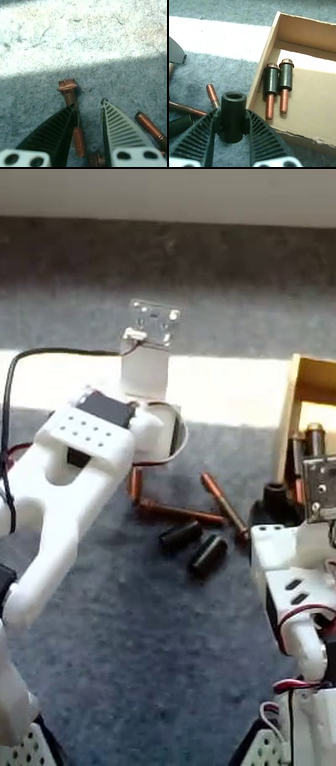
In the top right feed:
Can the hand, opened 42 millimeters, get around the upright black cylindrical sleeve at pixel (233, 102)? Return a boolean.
true
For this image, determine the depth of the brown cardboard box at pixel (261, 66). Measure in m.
Close to 0.170 meters.
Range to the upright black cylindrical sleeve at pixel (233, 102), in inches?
4.2 inches or so.
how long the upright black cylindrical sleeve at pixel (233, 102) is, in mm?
Maybe 38 millimeters.
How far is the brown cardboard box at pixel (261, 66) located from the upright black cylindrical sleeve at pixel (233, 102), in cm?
~7.5 centimeters
